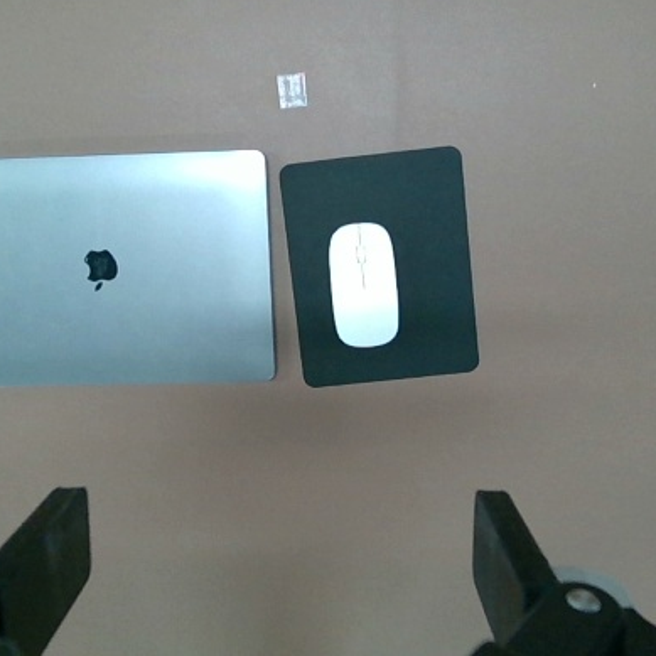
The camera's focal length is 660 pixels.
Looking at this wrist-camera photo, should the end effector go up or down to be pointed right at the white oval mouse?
up

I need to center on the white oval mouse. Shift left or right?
right

